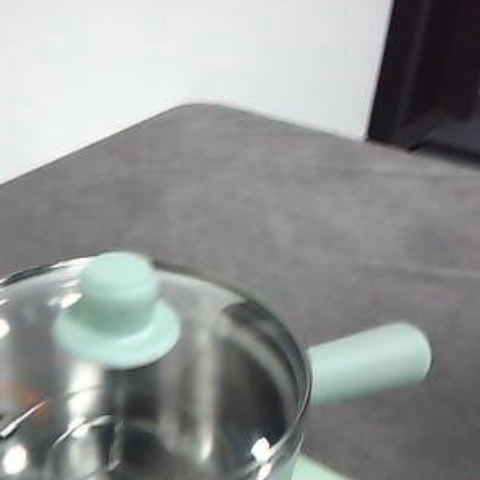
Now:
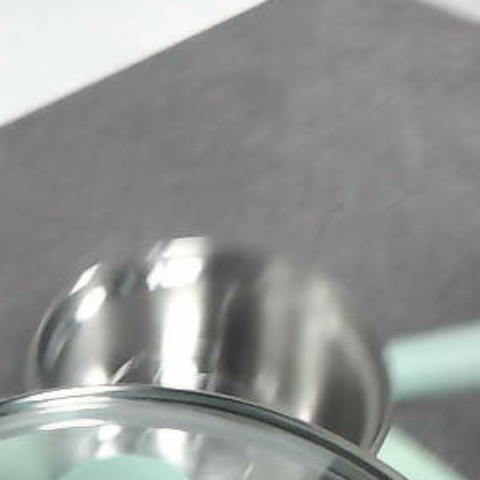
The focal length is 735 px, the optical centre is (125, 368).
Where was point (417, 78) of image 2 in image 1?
[276, 176]
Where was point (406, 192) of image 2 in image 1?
[282, 265]
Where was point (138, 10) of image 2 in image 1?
[12, 128]
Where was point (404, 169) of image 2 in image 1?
[277, 247]
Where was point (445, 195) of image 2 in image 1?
[318, 265]
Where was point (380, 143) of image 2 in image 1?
[252, 228]
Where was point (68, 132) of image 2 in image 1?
out of view
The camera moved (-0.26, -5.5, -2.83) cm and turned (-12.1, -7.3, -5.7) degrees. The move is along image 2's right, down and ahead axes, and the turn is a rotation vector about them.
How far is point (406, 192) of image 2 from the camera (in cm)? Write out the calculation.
In image 1: (282, 265)
Lens distortion: small
Corrected for the turn = (282, 265) rotated by (12.1, 7.3, 5.7) degrees = (413, 115)
Parallax in y = 115 - 192 = -77 px
Pixels from centre = 115 - 368 = -253 px
Depth = (focal length · move down - pixels from centre · move ahead) / parallax = (735 · (-5.5) - (-253) · (-2.83)) / (-77) = (-4042.5 - 715.99) / (-77) = -4758.49 / (-77) = 61.8 cm
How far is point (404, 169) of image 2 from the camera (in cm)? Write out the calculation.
In image 1: (277, 247)
Lens distortion: small
Corrected for the turn = (277, 247) rotated by (12.1, 7.3, 5.7) degrees = (411, 94)
Parallax in y = 94 - 169 = -75 px
Pixels from centre = 94 - 368 = -274 px
Depth = (focal length · move down - pixels from centre · move ahead) / parallax = (735 · (-5.5) - (-274) · (-2.83)) / (-75) = (-4042.5 - 775.42) / (-75) = -4817.92 / (-75) = 64.2 cm
